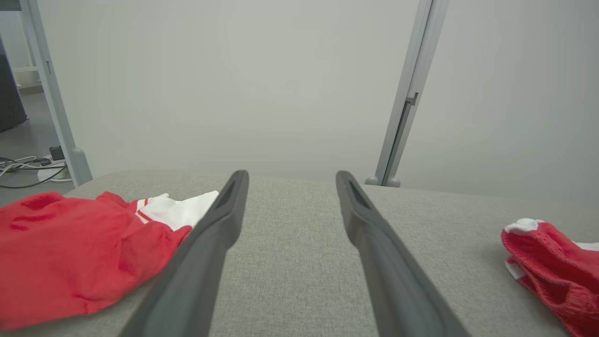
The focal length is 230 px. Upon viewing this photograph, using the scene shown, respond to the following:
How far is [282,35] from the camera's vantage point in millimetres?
561

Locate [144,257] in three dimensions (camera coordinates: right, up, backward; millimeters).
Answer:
(-128, -78, -185)

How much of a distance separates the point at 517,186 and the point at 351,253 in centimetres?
78.5

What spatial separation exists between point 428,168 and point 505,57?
13.58 inches

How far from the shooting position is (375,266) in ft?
0.214

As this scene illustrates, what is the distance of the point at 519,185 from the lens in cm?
70.6

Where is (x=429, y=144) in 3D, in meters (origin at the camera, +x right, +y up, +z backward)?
(0.380, 0.054, -0.667)

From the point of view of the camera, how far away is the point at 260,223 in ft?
0.953

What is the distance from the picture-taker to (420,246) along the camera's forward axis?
272 mm

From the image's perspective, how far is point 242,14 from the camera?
54.3cm

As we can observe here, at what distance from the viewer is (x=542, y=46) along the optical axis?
53.8 centimetres

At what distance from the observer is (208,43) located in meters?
0.574

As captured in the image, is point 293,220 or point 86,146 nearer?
point 293,220

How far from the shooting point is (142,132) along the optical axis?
68.1 centimetres

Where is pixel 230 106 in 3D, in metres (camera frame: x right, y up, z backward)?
(-0.195, 0.158, -0.639)

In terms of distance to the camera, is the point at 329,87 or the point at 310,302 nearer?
the point at 310,302

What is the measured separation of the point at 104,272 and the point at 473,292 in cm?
33.9

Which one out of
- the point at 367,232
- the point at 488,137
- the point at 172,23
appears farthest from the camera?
the point at 488,137

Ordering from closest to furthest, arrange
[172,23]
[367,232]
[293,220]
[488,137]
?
[367,232]
[293,220]
[172,23]
[488,137]

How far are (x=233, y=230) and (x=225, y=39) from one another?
2.009 ft

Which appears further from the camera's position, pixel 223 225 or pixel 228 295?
pixel 228 295

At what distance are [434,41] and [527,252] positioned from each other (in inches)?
20.64

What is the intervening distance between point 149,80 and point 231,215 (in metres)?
0.706
